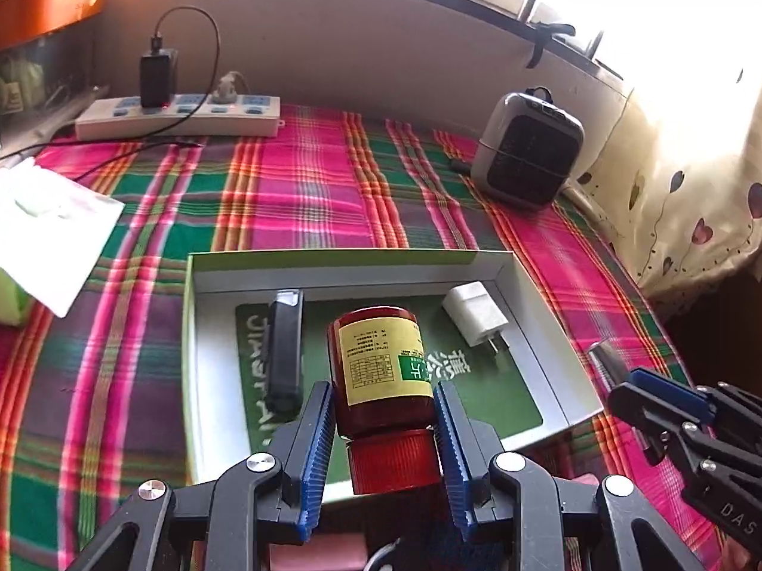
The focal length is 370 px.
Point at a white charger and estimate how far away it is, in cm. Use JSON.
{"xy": [469, 305], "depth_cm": 25.4}
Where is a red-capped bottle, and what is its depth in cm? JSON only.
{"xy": [376, 354], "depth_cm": 10.6}
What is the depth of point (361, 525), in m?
0.159
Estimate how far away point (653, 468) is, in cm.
22.2
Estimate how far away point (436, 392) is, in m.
0.112
